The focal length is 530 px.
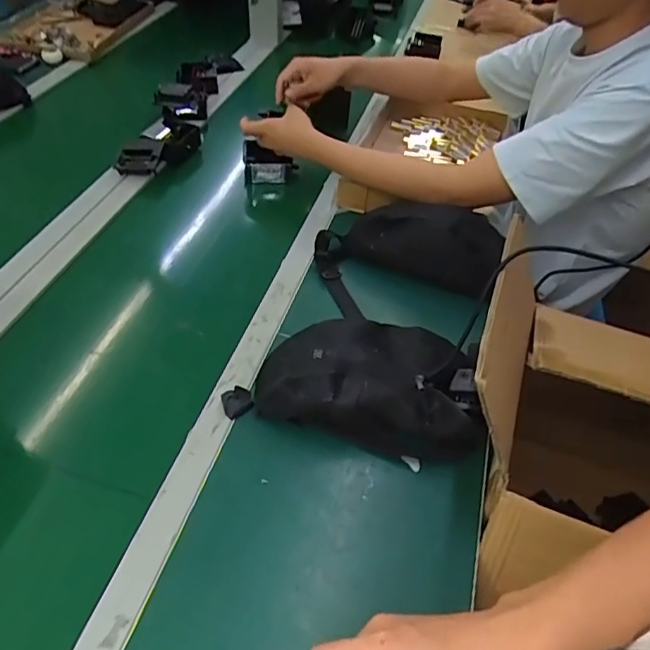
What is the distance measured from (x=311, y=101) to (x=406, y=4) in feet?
3.825

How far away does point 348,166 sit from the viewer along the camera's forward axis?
35.34 inches

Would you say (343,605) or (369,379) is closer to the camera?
(343,605)

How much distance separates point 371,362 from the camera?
0.615m

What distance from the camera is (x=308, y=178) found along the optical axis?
103.0 centimetres

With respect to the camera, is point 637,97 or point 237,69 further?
point 237,69

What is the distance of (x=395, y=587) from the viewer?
0.548m

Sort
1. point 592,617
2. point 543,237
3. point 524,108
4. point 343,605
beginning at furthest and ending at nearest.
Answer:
point 524,108, point 543,237, point 343,605, point 592,617

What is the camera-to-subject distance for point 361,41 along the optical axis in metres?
1.460

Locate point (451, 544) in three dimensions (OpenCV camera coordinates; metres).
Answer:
(0.144, 0.250, 0.604)

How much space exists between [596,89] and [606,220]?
19.5 cm

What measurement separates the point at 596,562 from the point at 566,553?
8.57 inches

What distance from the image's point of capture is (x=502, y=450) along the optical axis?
0.511m

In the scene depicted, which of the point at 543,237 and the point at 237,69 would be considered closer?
the point at 543,237

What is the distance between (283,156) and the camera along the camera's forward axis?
0.978m

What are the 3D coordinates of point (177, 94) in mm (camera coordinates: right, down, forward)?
(-301, -469, 1082)

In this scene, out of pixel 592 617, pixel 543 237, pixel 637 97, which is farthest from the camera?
pixel 543 237

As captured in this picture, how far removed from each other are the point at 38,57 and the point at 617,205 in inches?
51.11

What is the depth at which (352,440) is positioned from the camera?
623 millimetres

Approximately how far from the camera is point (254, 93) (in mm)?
1317

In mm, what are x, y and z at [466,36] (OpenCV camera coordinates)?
(409, -835, 1536)

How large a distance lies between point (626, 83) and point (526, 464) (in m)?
0.621
